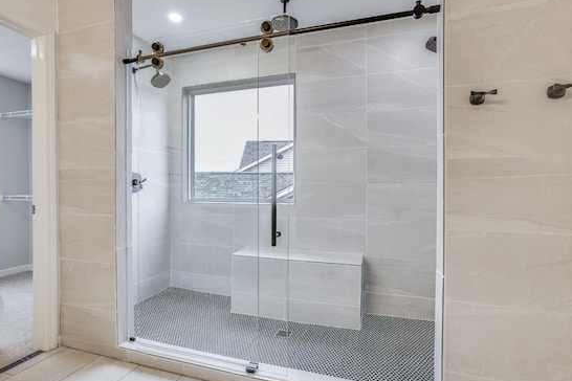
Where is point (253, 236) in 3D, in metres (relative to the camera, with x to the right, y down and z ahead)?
(-0.22, 0.30, 2.02)

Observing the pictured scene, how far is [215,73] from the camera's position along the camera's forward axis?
1991 mm

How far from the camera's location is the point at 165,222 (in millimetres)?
2154

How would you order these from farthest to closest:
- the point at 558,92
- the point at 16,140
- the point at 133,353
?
the point at 16,140
the point at 133,353
the point at 558,92

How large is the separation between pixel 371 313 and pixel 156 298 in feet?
5.58

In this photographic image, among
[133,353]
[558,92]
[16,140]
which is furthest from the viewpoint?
[16,140]

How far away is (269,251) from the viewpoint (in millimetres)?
2031

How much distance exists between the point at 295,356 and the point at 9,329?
81.5 inches

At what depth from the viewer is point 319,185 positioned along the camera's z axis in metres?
2.65

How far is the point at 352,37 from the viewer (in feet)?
8.41

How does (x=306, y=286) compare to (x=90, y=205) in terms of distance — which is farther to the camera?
(x=306, y=286)

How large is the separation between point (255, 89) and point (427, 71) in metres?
1.42

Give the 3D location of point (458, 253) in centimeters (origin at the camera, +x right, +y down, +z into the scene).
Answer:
(71, 26, 131)

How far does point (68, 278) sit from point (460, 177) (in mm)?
2293

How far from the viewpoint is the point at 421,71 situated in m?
2.44

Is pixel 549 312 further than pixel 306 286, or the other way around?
pixel 306 286

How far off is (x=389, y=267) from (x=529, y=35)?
178 cm

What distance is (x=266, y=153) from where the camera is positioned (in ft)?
6.30

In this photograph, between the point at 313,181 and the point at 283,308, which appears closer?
the point at 283,308

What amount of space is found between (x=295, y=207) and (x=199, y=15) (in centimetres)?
171

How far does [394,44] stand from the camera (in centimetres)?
248

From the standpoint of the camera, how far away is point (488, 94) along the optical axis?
125 centimetres

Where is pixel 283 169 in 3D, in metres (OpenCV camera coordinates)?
(-0.02, -0.14, 2.03)
